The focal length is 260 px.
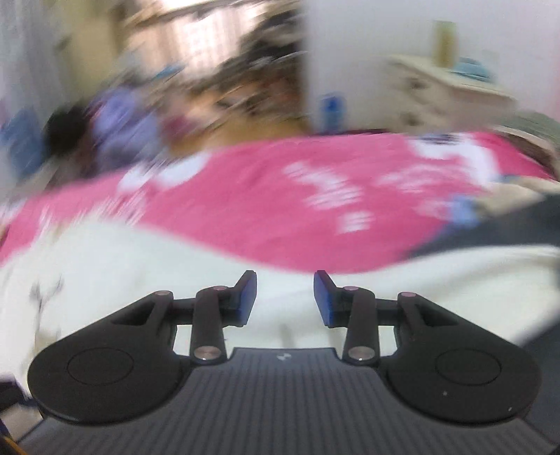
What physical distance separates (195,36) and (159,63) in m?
0.536

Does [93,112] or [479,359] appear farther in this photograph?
[93,112]

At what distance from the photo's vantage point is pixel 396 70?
108.2 cm

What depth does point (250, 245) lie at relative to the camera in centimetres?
32.4

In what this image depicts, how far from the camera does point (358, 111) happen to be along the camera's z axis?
134.4 centimetres

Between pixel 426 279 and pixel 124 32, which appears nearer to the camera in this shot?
pixel 426 279

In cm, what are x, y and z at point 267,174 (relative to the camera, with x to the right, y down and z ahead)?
(-2.1, -6.8, 42.9)

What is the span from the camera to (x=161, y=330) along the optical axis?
65mm

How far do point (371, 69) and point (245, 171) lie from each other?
1.152 metres

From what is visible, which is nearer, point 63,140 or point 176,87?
point 63,140

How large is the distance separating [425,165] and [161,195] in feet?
1.523

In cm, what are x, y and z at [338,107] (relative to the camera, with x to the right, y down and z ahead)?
(30.5, -56.3, 127.2)

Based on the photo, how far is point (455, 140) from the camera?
1.545 ft

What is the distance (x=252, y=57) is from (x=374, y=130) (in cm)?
94.8

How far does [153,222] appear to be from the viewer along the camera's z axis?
36.9 centimetres

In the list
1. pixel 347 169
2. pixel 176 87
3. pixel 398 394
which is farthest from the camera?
pixel 176 87

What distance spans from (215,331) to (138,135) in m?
1.016

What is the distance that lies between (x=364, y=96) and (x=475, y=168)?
3.481ft

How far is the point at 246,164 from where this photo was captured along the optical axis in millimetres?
458

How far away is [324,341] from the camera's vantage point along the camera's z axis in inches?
8.33

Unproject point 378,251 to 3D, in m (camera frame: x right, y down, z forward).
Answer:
(0.117, 0.042, 0.298)

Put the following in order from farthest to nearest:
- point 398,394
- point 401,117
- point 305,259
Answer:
point 401,117 > point 305,259 > point 398,394

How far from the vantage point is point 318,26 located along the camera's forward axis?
105.6 centimetres
